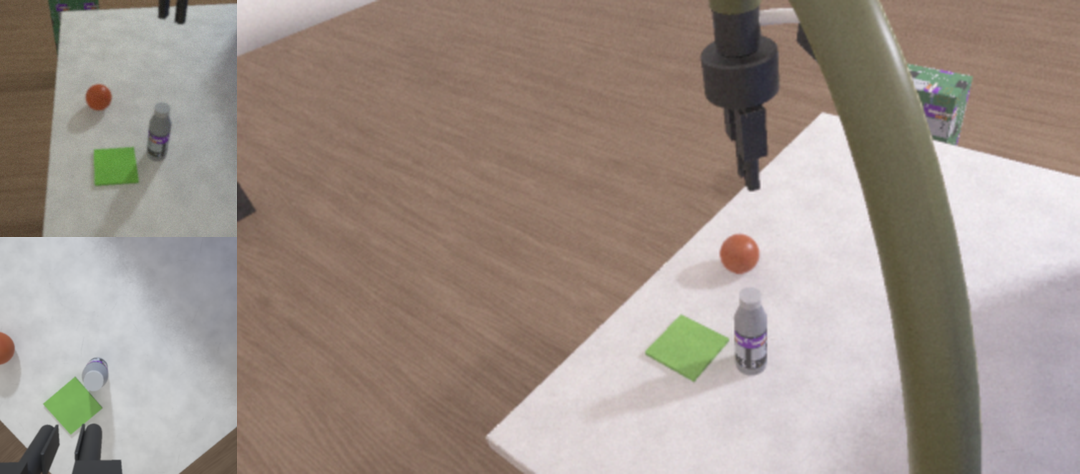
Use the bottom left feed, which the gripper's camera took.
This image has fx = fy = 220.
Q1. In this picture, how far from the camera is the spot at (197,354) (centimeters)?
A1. It's 48 cm away.

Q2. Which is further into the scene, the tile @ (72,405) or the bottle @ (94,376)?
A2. The tile, by depth.

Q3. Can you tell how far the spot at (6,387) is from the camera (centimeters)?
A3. The camera is 46 cm from the spot at (6,387).

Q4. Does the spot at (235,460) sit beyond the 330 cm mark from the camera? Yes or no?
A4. no

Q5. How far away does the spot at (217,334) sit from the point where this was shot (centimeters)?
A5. Looks like 48 cm.

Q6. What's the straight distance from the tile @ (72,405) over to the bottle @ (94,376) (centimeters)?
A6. Approximately 17 cm.

